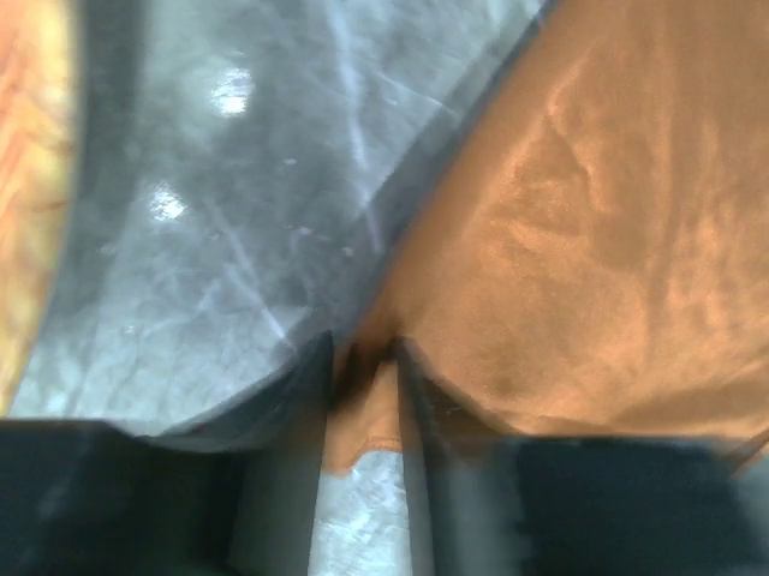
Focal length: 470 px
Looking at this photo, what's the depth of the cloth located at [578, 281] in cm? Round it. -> 18 cm
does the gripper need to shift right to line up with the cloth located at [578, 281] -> yes
